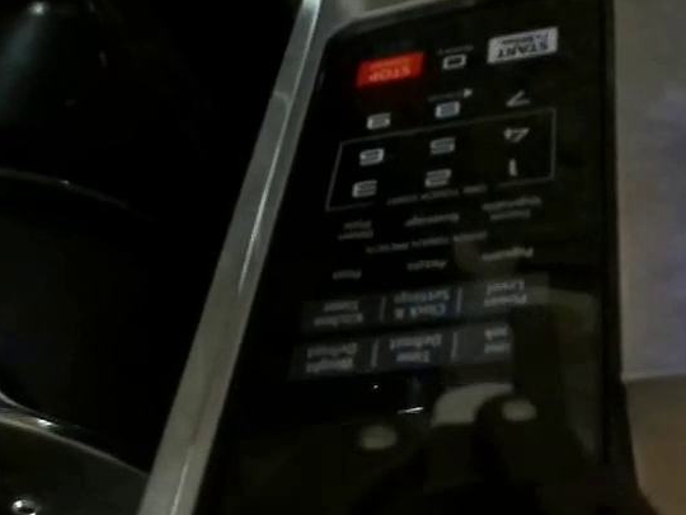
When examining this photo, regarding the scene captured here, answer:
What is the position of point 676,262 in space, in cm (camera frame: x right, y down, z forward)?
(5.4, 0.1, 14.6)

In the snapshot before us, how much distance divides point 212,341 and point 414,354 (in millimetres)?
56

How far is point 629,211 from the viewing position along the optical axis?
0.156m

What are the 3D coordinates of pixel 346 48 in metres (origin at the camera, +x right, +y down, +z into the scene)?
(0.002, -0.063, 0.289)

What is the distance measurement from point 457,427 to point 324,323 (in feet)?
0.310

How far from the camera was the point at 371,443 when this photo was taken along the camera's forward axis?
0.116m

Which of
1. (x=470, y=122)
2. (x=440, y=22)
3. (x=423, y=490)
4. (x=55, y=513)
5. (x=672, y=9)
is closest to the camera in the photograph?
(x=423, y=490)

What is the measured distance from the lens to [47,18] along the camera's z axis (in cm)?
35.2

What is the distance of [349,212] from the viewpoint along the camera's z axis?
0.242 meters

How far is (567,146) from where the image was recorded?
8.74 inches

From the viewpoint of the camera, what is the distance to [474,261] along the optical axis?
0.213m

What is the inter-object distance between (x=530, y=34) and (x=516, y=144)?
4.4cm

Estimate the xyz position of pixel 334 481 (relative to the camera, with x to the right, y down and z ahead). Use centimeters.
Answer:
(-0.1, 2.6, 11.0)

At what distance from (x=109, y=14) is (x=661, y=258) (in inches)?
9.86

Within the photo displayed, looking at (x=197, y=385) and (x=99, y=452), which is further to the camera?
(x=99, y=452)

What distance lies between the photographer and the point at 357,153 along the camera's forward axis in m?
0.255

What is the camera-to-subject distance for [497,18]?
0.877 feet

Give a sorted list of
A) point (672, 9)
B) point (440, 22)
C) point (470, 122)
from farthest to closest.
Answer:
point (440, 22), point (470, 122), point (672, 9)

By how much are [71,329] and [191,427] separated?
0.548 feet

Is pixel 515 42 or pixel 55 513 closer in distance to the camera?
pixel 515 42

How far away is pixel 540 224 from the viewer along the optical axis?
0.690ft

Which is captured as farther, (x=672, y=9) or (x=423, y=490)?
(x=672, y=9)

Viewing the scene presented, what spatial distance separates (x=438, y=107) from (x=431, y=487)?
15.5cm
